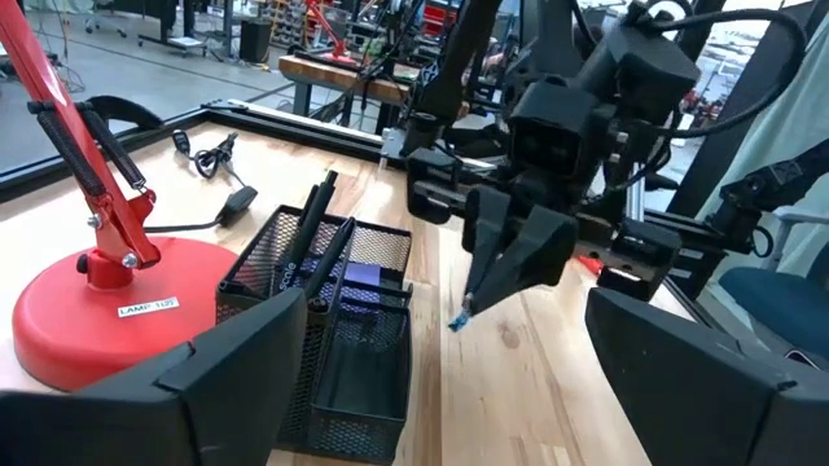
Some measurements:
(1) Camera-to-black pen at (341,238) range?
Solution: 26 cm
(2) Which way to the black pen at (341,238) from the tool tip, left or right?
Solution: left
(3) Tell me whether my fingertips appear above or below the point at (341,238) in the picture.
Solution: below
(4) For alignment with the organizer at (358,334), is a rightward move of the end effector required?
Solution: no
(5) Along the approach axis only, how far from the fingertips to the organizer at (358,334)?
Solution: 18 cm
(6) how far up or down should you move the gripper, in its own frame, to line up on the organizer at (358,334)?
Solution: 13 cm down
